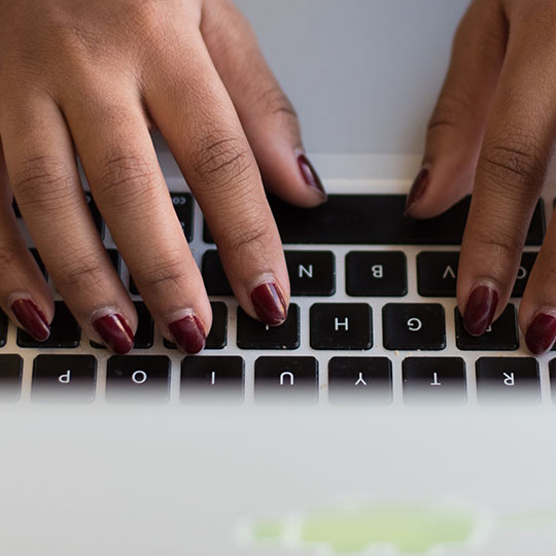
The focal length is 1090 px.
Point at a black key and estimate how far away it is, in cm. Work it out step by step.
Position in the image: (377, 222)
Edges: (207, 229), (544, 226)
Span in pixels = sqrt((544 - 207)^2 + (229 - 226)^2) = 337 px
Real span ≈ 9.2 cm
Depth = focal length * real span / span in pixels = 1090 * 9.2 / 337 = 29.8 cm
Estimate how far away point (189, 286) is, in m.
0.280
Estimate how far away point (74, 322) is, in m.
0.287
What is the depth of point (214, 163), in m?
0.286
